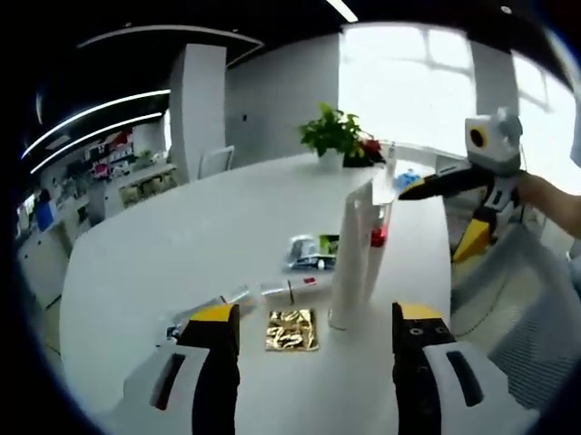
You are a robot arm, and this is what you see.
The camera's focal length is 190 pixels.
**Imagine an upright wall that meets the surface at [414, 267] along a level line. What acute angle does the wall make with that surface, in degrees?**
90

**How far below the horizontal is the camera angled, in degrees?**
26

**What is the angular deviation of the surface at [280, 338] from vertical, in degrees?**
89

